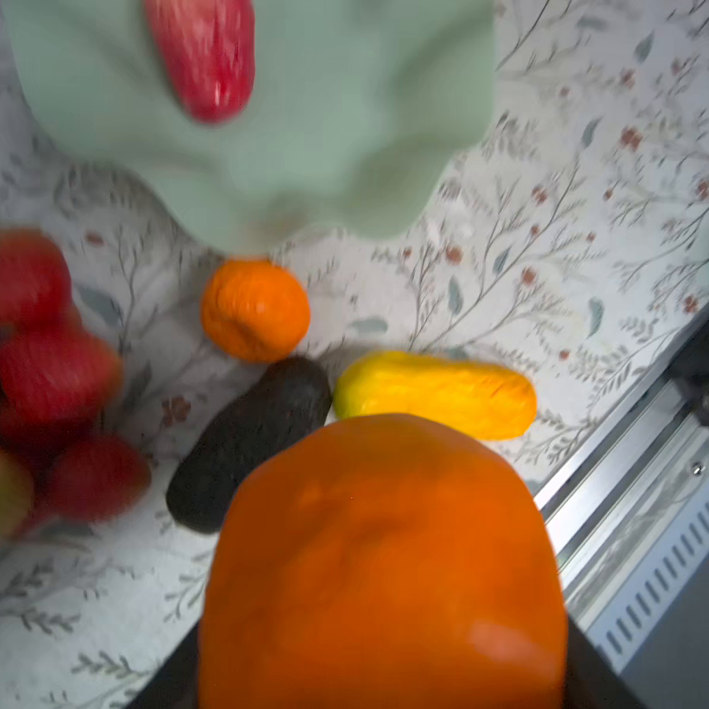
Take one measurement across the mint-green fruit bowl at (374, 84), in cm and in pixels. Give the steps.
True size ~ 19.9 cm
Edges: (42, 127), (487, 127)
Size in the image = 487 - 42 = 445 px
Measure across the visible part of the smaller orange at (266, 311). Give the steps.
True size ~ 5.1 cm
Edges: (200, 311), (309, 311)
Size in the image = 309 - 200 = 109 px
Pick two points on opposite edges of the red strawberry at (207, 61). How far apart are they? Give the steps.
True size ~ 4.3 cm
Edges: (164, 61), (254, 61)
Size in the image = 254 - 164 = 90 px
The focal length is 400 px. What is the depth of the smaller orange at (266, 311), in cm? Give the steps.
Distance from the camera = focal length * true size / size in the image = 400 * 5.1 / 109 = 18.7 cm
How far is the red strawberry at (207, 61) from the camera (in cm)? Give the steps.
Distance from the camera = focal length * true size / size in the image = 400 * 4.3 / 90 = 19.1 cm
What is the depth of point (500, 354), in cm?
26.6
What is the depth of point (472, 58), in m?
0.210
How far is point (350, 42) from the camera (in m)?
0.248
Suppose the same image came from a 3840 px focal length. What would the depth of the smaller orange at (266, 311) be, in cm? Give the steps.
Distance from the camera = focal length * true size / size in the image = 3840 * 5.1 / 109 = 179.7 cm
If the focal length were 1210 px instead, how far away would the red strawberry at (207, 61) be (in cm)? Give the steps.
Distance from the camera = focal length * true size / size in the image = 1210 * 4.3 / 90 = 57.8 cm
